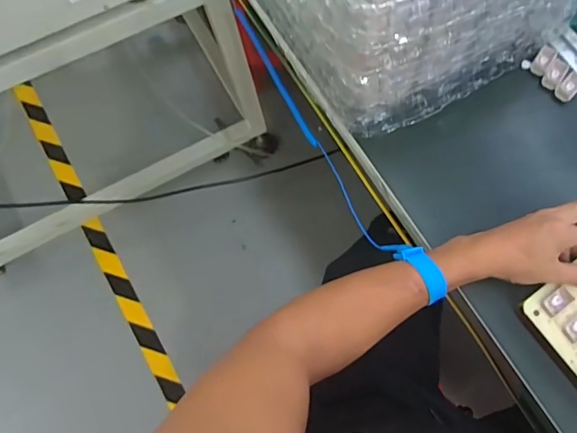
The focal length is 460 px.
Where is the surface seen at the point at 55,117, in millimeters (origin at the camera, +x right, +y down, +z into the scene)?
(-694, -301, 1497)

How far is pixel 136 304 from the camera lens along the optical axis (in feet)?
4.253

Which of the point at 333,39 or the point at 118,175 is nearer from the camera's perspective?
the point at 333,39

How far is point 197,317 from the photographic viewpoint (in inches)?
48.57

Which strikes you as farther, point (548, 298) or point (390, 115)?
point (390, 115)

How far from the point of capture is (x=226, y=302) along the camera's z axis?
125.2 cm

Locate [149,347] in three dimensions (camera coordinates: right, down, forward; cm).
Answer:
(-34.7, 33.4, 124.3)

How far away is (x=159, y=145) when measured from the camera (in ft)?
4.713

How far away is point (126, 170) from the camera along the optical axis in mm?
1451

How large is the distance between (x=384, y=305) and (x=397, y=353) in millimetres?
145

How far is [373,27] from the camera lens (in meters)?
0.398

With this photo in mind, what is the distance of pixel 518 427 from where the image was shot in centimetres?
55.5

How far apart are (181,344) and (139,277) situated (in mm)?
214

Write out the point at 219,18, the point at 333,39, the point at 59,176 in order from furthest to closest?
the point at 59,176, the point at 219,18, the point at 333,39

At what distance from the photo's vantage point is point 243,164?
1336 mm

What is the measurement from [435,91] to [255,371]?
1.214 ft

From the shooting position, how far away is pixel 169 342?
4.077 ft

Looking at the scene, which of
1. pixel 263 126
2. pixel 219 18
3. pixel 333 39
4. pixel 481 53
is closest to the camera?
pixel 333 39

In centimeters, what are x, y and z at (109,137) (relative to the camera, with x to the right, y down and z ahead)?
(-53.0, -23.9, 147.0)

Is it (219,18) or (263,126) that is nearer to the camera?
(219,18)

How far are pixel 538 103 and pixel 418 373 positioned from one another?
37.9cm

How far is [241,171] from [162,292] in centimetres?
38.4

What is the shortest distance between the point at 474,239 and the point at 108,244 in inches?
44.12
